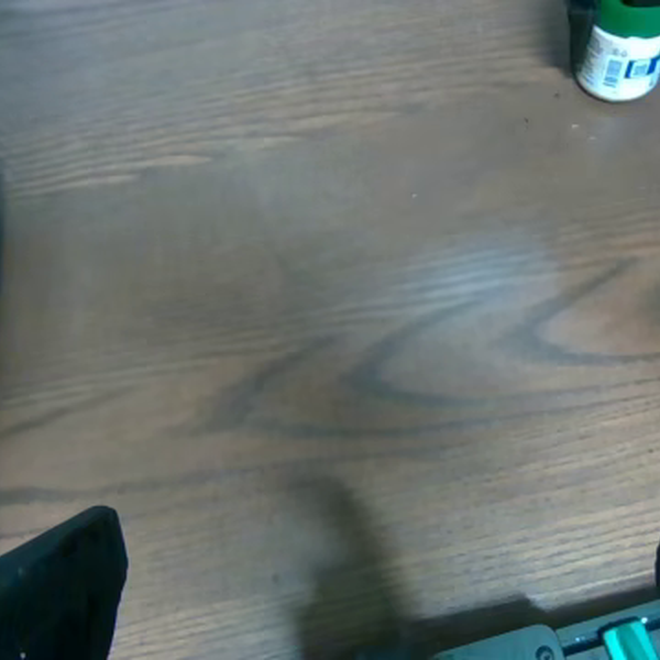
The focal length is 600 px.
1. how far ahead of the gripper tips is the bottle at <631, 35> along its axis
15.7 in
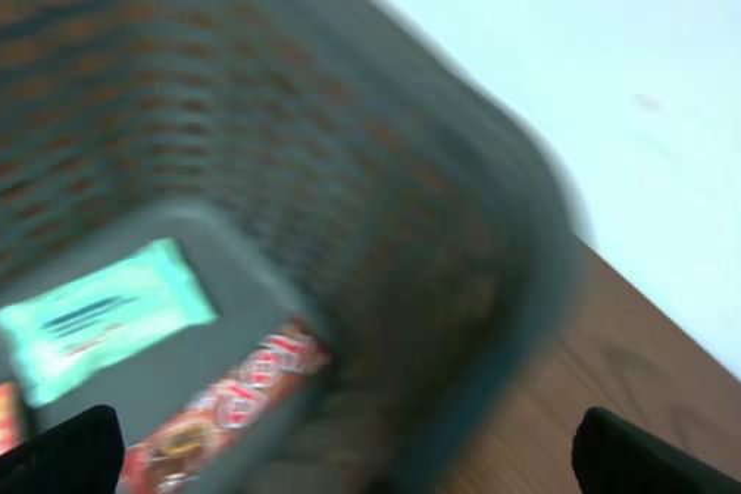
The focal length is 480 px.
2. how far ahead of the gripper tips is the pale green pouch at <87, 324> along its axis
8.7 in
